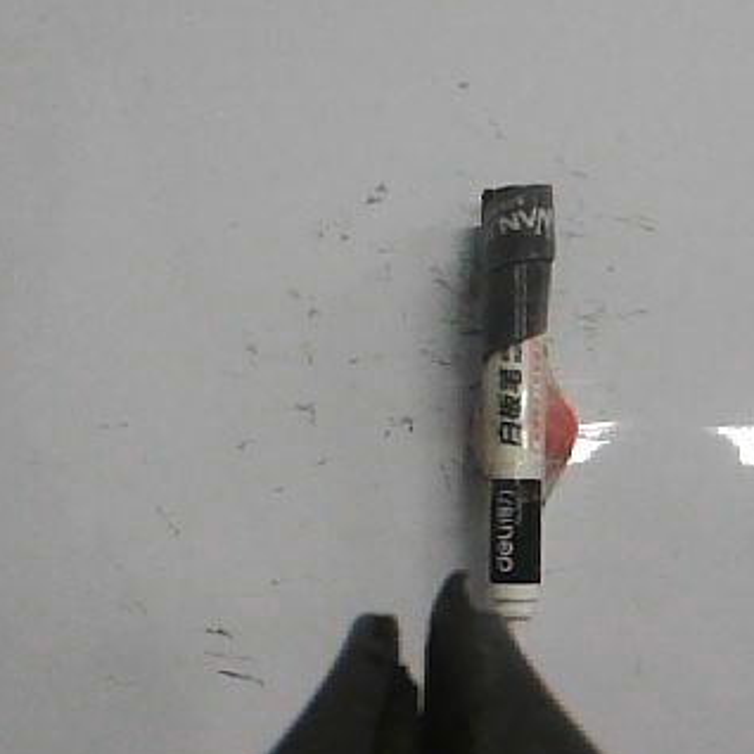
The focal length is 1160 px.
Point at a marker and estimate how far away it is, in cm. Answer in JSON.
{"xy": [518, 212], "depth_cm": 31.1}
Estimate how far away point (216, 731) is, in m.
0.328
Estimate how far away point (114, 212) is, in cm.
34.3
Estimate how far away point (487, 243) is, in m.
0.316
